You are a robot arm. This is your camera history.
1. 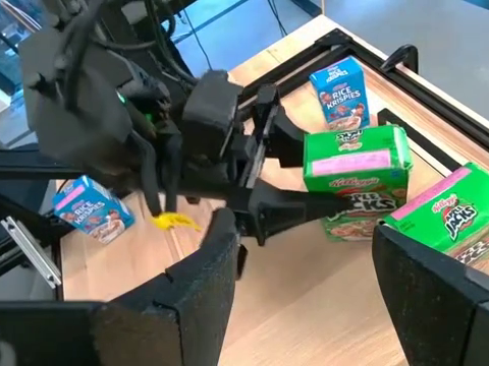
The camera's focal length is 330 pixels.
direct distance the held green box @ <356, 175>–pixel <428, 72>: 73.6in.
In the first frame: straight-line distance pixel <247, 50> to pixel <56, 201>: 90.1in.
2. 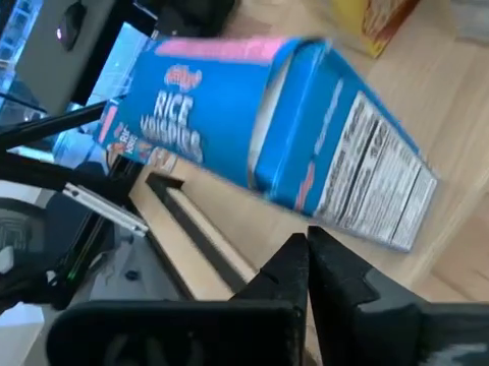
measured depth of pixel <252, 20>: 20.8in.
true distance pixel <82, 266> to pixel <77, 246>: 1.6in.
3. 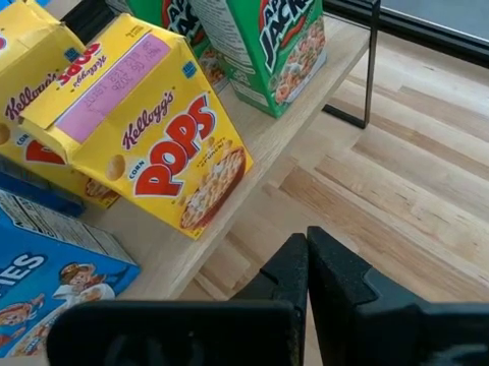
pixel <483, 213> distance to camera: 12.7in.
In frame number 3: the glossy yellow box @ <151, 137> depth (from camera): 6.4in.
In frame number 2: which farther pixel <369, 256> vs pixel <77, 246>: Pixel <77, 246>.
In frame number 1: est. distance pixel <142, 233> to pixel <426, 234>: 21.7in.
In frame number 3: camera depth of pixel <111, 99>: 5.5in.
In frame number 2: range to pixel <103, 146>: 19.7in.
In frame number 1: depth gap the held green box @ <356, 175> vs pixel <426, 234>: 1.9in.
